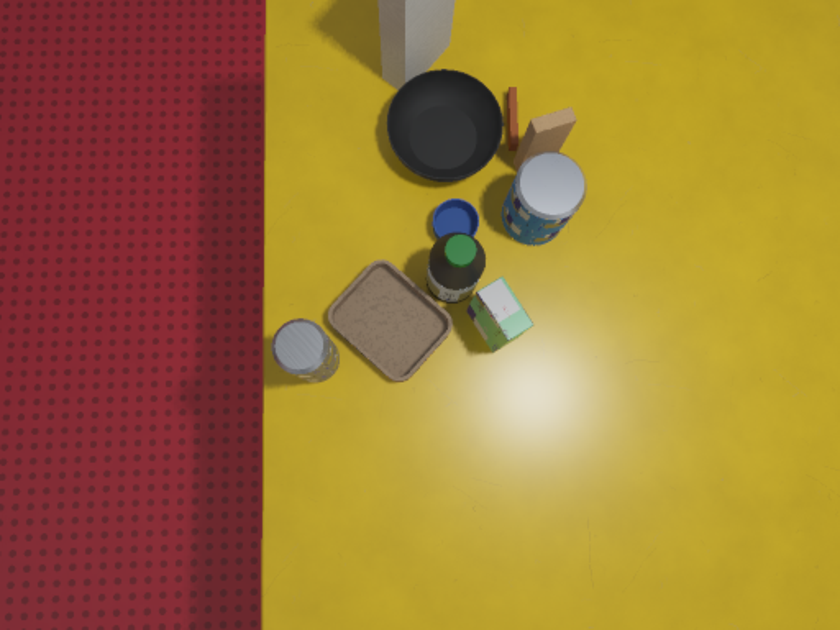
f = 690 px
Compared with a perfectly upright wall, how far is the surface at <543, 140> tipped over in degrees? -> 0 deg
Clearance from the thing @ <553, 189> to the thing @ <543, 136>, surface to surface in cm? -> 1.8 centimetres
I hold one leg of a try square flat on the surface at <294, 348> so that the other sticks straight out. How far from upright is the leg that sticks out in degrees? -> 0 deg
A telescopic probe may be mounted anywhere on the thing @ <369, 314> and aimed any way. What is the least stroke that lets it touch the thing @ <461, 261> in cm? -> 0.8 centimetres
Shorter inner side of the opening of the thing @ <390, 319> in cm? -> 8.9 centimetres
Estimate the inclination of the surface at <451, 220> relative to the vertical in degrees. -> 90 deg
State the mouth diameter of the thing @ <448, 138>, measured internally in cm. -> 13.0 centimetres
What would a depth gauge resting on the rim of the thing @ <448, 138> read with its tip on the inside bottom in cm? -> 3.7 centimetres
